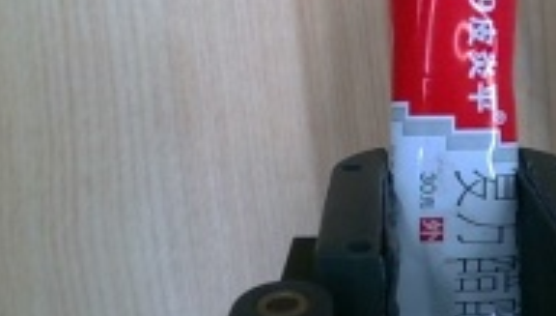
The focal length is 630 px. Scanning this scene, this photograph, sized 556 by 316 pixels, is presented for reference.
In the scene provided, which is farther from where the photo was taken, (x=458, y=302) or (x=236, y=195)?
(x=236, y=195)

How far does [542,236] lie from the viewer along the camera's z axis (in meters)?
0.078

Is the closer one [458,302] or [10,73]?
[458,302]

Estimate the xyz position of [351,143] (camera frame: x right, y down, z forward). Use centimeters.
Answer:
(1.6, -0.3, 13.0)

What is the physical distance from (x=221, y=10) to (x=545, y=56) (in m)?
0.068

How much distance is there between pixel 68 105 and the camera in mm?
139

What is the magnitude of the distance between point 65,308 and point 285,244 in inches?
1.83

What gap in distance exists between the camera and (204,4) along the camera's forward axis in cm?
13.5

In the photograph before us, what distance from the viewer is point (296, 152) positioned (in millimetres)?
132

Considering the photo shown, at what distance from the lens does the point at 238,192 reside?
5.24 inches

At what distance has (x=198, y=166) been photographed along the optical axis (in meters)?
0.134

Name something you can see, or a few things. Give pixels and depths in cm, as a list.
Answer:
- red-and-white ointment tube [453,114]: 9.1 cm

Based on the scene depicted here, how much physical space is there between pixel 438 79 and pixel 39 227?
9.0cm

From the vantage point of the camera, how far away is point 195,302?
0.440ft

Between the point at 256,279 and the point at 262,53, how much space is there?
47 mm

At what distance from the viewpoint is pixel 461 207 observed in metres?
0.090

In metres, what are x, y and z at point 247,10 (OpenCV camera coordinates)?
(-0.006, -0.031, 0.134)

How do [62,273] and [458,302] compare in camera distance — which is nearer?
[458,302]
